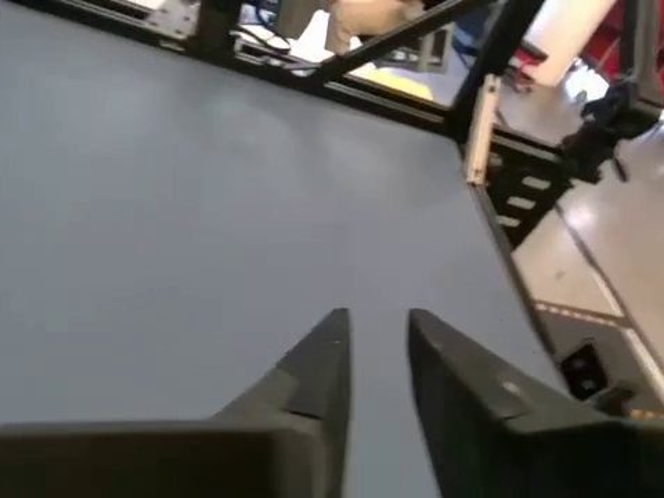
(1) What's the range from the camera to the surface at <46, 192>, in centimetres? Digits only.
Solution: 34.6
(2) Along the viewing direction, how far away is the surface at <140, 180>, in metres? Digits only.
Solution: 0.391
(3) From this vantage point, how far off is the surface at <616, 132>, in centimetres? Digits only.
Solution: 67.5
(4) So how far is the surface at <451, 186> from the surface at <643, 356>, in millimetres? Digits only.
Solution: 1879
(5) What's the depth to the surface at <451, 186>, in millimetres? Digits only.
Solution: 575
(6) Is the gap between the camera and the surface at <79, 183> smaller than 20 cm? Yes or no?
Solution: no
